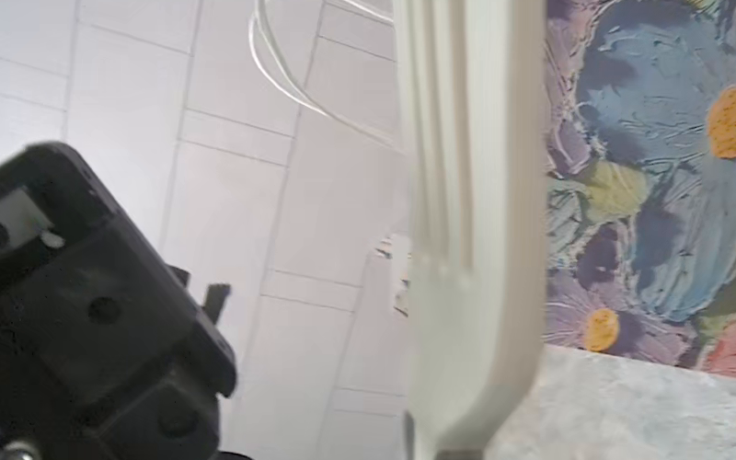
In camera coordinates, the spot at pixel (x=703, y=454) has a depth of 42.0 cm.
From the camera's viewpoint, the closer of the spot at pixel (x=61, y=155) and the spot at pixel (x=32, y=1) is the spot at pixel (x=61, y=155).
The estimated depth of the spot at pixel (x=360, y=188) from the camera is 85.1 cm.
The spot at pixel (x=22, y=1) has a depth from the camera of 75.1 cm.
